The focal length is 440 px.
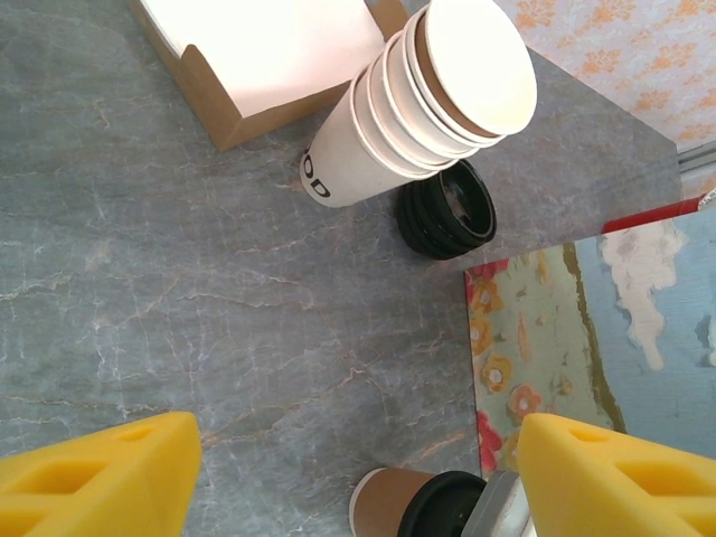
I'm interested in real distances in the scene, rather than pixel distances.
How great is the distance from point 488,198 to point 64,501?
41.3cm

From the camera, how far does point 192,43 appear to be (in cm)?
31.8

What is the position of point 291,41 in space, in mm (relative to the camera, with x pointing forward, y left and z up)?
(367, 51, 191)

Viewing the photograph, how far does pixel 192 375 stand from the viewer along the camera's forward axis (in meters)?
0.305

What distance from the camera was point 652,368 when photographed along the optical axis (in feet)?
0.967

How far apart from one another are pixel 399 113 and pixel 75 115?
0.728ft

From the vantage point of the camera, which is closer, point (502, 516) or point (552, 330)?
point (502, 516)

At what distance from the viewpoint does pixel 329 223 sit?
38.6cm

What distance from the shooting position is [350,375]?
0.368 metres

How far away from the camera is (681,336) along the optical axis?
0.921ft

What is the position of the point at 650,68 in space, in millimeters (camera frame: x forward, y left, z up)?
(637, -436, 293)

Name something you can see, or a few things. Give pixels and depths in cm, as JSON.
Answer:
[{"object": "open cardboard tray", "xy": [214, 106], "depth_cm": 31.6}]

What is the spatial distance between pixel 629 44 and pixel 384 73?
53.9cm

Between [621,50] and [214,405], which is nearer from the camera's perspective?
[214,405]

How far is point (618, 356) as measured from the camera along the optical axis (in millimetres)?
316

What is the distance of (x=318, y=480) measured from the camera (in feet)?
1.104

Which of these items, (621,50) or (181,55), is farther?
(621,50)

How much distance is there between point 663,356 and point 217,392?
305 mm
